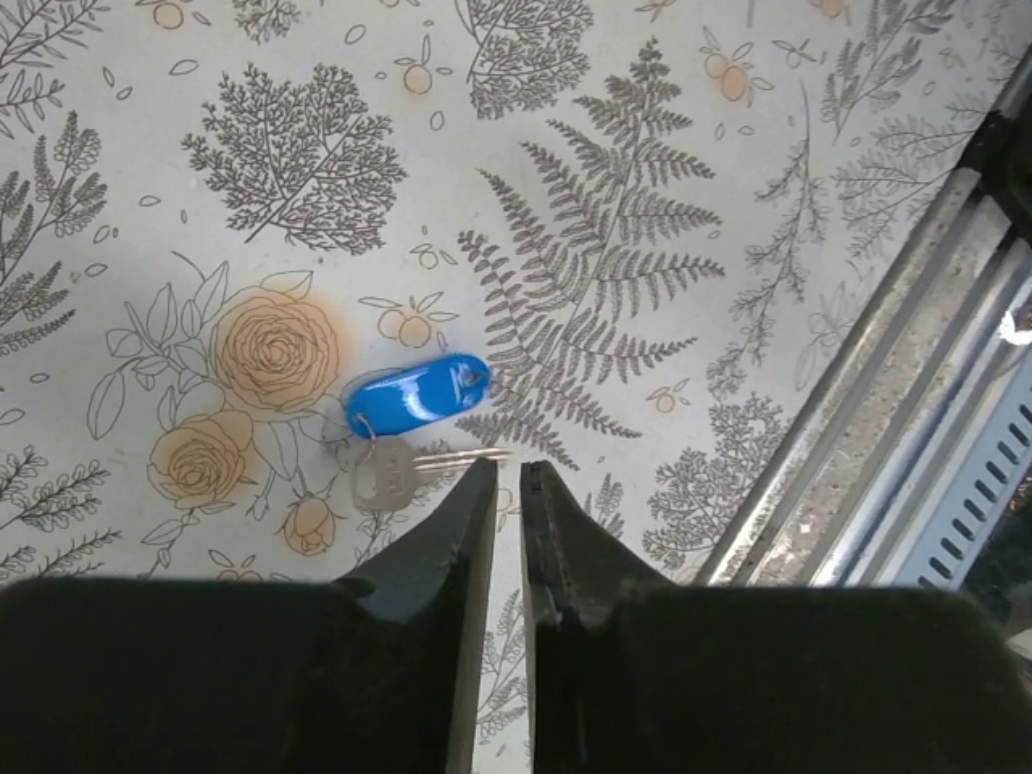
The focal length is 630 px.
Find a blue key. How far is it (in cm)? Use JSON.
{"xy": [403, 402], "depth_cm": 20.2}
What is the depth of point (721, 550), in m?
0.26
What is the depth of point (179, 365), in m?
0.19
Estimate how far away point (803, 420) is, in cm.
26.5
